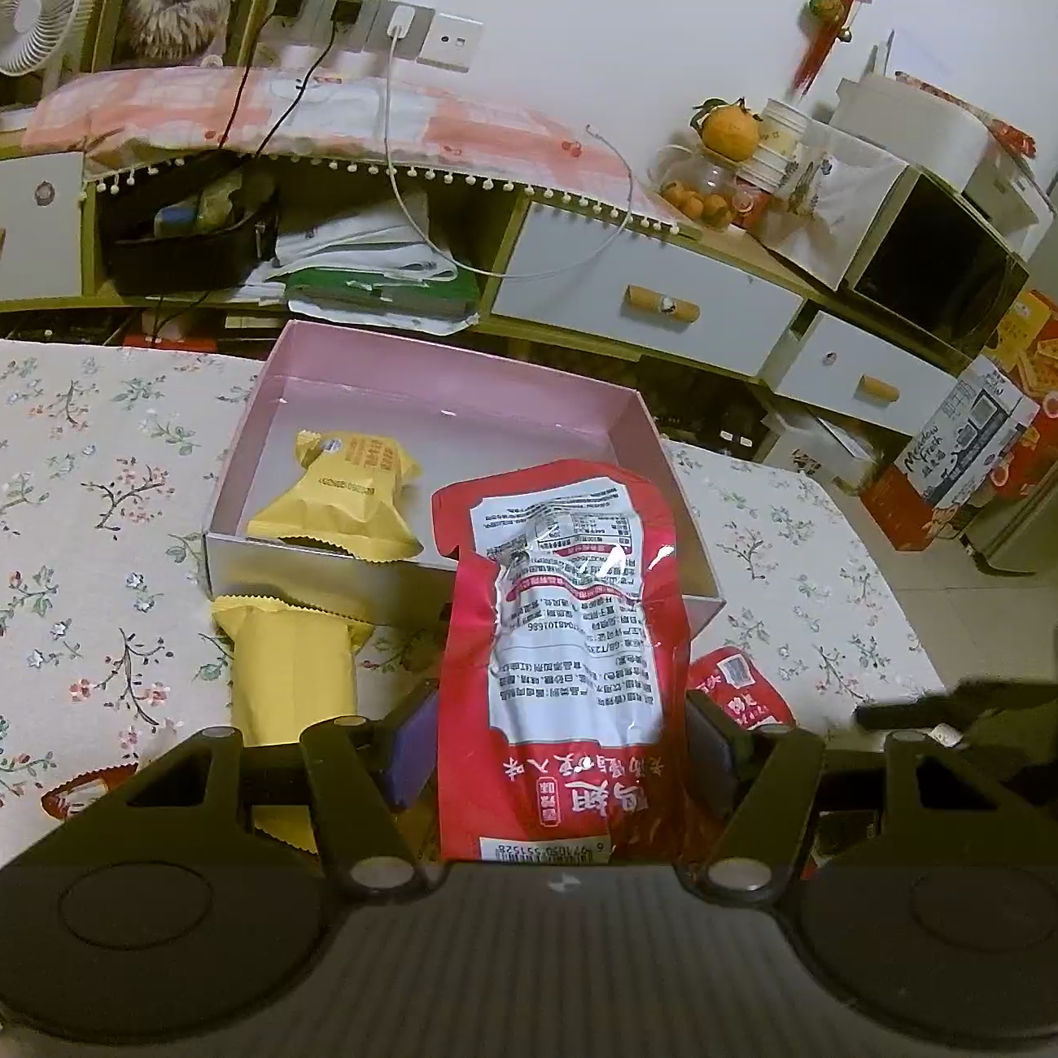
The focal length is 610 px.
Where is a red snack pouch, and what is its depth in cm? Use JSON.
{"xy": [560, 736], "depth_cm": 12.4}
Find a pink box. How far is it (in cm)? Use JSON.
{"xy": [465, 413], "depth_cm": 41.6}
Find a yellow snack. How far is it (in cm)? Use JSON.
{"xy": [343, 501], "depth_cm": 24.3}
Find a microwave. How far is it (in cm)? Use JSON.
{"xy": [867, 222], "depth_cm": 74.7}
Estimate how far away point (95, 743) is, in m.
0.182
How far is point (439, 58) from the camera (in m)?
0.679
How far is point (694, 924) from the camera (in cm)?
5.1
